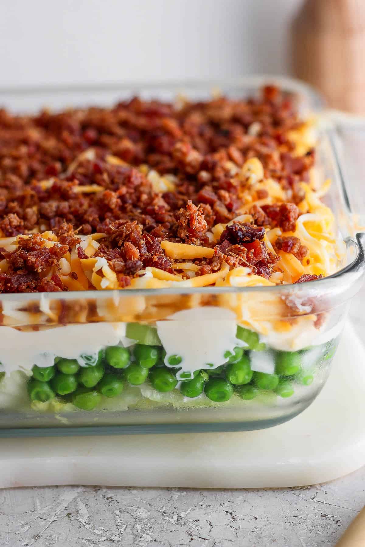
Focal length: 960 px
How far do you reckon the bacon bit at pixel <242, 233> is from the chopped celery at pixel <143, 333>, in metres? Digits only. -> 0.058
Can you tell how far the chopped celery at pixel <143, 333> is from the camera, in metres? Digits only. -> 0.321
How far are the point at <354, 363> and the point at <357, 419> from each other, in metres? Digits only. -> 0.033
